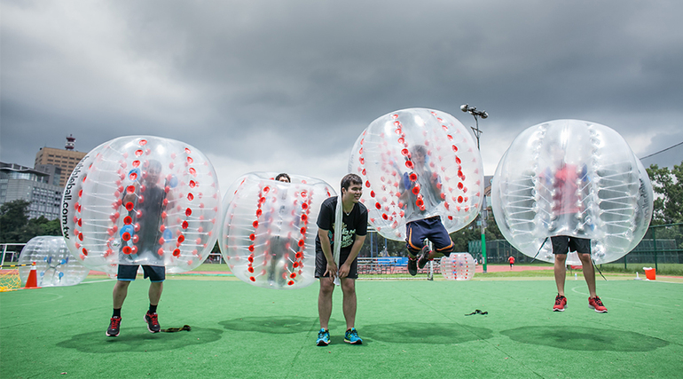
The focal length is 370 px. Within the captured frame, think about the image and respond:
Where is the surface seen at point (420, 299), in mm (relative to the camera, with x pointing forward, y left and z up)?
(7527, -1611, -2257)

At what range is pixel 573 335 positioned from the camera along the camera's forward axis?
3.80 m

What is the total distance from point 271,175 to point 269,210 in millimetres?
698

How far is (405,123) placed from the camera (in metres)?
3.87

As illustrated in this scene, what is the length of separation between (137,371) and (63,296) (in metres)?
7.22

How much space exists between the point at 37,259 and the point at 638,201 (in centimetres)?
1369

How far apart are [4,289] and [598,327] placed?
1328cm

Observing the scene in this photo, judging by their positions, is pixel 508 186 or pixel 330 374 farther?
pixel 508 186

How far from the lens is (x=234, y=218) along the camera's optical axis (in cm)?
416

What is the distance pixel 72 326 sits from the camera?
4.46 metres

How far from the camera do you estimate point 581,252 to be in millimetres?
3885

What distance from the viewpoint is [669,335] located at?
3.72 m

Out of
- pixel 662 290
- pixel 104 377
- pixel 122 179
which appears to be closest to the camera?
pixel 104 377

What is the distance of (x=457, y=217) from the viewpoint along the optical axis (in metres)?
3.77

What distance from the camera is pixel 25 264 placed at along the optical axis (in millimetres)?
10570

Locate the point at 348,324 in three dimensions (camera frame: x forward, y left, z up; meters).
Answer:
(3.68, -0.07, -1.35)

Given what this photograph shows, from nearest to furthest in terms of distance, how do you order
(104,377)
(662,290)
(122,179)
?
1. (104,377)
2. (122,179)
3. (662,290)

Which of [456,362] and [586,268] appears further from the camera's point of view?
[586,268]

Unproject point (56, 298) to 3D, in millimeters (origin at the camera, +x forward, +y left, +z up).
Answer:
(7680, 5969, -2284)

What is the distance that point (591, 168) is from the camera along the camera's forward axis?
12.2ft

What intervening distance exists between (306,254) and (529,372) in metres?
2.39

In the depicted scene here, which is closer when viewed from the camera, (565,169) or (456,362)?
(456,362)

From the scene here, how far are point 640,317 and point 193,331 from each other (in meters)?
5.77
